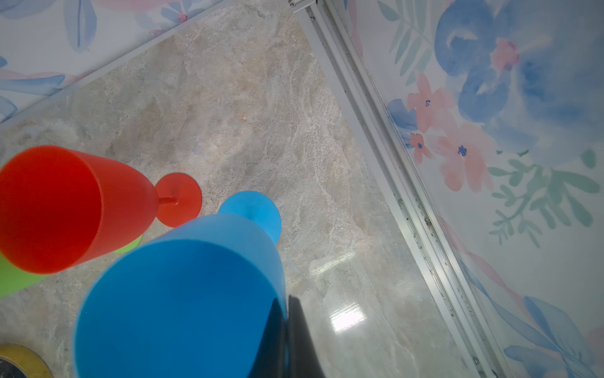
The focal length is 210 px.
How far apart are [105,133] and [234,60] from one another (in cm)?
21.9

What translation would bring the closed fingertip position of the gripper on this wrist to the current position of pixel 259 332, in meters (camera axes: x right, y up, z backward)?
(-0.013, -0.025, -0.025)

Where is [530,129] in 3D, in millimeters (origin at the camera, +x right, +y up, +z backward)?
(200, 46, -172)

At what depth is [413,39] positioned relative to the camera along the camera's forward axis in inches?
9.53

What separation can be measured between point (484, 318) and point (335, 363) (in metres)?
0.246

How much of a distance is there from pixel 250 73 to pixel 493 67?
271 millimetres

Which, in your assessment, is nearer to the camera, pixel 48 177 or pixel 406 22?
pixel 48 177

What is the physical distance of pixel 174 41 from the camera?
0.318m

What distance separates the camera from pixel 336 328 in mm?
298

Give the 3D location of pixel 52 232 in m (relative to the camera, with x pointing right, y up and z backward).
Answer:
(-0.188, -0.032, -0.170)

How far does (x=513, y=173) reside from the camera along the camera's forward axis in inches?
7.87

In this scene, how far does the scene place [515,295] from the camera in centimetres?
25.8

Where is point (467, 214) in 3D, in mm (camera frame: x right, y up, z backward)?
(240, -32, -278)

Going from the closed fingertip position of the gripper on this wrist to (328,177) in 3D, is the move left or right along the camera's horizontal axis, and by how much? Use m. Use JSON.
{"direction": "right", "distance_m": 0.063}

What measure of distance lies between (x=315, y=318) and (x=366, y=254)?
111 mm

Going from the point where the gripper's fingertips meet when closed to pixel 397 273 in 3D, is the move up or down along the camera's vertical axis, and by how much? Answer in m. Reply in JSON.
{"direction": "down", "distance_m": 0.060}

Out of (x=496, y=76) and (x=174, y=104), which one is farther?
(x=174, y=104)

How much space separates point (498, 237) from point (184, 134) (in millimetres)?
424

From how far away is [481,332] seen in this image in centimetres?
31.9

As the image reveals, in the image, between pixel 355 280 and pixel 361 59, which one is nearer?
pixel 355 280

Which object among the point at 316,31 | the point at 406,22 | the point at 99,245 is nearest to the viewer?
the point at 99,245

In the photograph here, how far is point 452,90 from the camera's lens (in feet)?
0.732

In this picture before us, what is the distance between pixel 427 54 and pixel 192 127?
310 mm

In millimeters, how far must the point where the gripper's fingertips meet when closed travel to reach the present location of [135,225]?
155

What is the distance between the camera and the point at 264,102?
0.310m

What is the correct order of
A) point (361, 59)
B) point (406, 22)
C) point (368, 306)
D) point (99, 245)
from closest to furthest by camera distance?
1. point (99, 245)
2. point (406, 22)
3. point (368, 306)
4. point (361, 59)

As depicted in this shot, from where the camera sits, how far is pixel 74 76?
1.074ft
